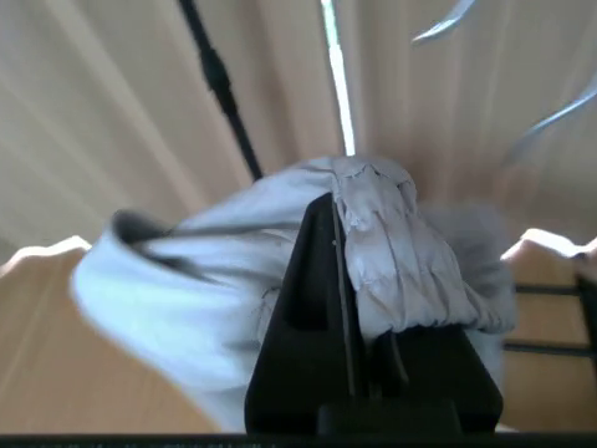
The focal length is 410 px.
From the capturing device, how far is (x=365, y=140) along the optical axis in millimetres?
843

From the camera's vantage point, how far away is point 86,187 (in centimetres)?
111.2

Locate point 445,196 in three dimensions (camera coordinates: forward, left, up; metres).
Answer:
(0.980, -0.359, 0.070)

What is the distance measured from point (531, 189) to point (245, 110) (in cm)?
67.3

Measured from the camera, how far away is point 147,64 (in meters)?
0.726

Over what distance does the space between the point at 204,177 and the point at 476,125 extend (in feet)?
2.042

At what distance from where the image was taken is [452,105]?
0.743 metres

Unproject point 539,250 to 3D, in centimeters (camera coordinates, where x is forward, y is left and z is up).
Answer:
(112.4, -68.4, -7.5)

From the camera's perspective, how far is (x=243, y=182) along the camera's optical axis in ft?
3.433

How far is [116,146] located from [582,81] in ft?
3.159

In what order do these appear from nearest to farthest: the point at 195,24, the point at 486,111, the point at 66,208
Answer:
the point at 195,24, the point at 486,111, the point at 66,208

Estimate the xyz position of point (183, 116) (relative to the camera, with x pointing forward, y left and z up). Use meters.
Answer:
(0.834, 0.233, 0.219)

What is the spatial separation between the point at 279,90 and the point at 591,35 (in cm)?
53.1

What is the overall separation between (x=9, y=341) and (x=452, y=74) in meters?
1.523

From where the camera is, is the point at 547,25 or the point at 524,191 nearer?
the point at 547,25

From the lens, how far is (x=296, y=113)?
83.8 centimetres

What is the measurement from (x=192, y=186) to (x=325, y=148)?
1.151 feet

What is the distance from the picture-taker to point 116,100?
2.789 ft

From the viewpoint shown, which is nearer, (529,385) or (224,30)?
(224,30)

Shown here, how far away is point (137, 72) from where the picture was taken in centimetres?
73.3

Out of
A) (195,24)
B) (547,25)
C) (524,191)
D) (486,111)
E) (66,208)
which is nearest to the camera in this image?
(195,24)

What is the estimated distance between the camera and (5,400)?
4.083 feet

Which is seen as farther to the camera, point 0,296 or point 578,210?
point 0,296
